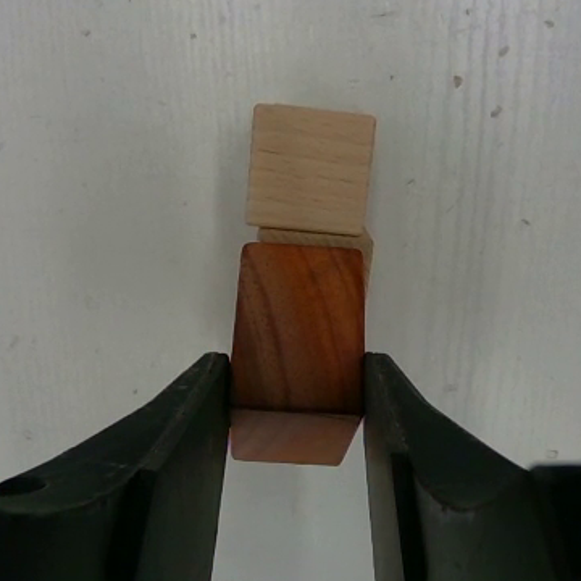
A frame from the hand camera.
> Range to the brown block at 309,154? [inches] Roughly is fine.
6 inches.
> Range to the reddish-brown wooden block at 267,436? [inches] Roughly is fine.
6 inches.
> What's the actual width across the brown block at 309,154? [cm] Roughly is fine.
3 centimeters.
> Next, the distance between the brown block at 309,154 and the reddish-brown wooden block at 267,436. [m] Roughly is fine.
0.07 meters.
